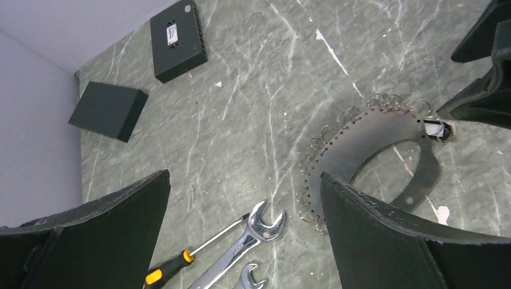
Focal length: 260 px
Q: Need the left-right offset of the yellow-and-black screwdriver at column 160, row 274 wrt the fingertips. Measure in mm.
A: Maybe 119 millimeters left.
